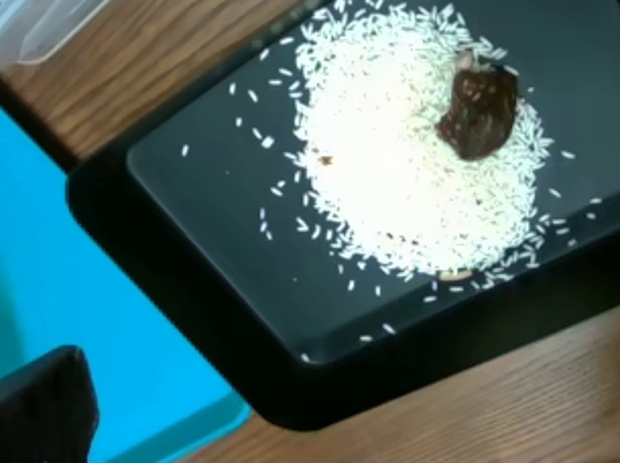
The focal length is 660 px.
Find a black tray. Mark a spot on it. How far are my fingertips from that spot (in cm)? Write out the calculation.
Where the fingertips would meet: at (374, 385), depth ≈ 9.5 cm
Black tray: at (293, 336), depth ≈ 38.3 cm
Ahead = object depth - fingertip depth = 38.3 - 9.5 = 28.8 cm
Right of the fingertips ≈ -4.8 cm
Down from the fingertips ≈ 7.7 cm
Total distance = √(ahead² + right² + down²) = √(28.8² + (-4.8)² + 7.7²) = 30.2 cm
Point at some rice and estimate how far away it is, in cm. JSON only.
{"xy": [429, 210], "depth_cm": 32.9}
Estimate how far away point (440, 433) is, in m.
0.402
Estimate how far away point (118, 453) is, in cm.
45.4
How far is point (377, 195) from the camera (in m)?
0.331
